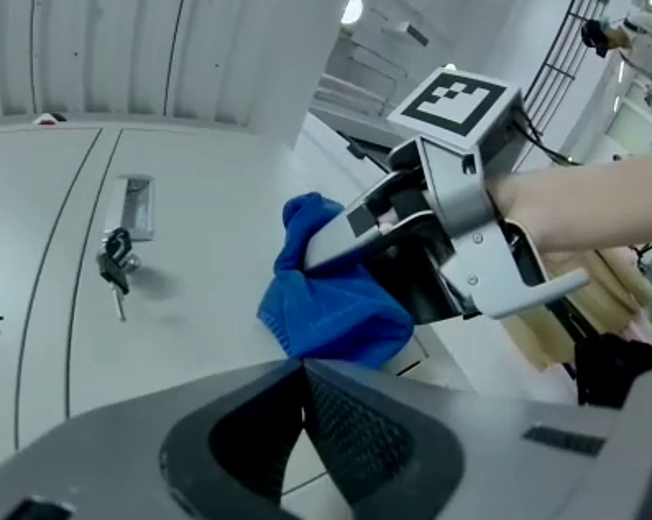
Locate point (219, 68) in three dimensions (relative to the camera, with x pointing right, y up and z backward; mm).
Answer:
(-556, 1028, -1023)

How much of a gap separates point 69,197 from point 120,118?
1.285 meters

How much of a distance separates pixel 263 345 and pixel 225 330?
0.027 meters

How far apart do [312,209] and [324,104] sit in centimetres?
431.7

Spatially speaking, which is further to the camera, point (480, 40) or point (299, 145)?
point (480, 40)

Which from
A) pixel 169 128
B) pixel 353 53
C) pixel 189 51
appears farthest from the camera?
pixel 353 53

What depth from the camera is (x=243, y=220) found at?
9.46 inches

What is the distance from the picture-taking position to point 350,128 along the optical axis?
403.8cm

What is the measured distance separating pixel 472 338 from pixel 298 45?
157.6 cm

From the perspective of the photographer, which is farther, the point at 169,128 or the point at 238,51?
the point at 238,51

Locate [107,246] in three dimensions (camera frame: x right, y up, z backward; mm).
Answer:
(-137, 5, -122)

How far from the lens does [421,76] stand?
4.343 metres

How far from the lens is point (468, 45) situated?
412.1 cm

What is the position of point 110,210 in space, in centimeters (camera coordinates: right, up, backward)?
(-19.3, 4.1, -17.3)

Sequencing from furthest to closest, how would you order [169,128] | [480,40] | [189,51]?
1. [480,40]
2. [189,51]
3. [169,128]

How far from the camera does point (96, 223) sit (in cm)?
15.8

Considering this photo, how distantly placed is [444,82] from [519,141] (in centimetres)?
7.7

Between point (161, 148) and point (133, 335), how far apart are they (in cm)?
26.7

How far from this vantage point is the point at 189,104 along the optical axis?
1.098 m

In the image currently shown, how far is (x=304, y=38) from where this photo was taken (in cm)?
92.0

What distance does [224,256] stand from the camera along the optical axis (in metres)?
0.199

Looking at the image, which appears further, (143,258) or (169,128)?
(169,128)

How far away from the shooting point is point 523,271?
0.123m
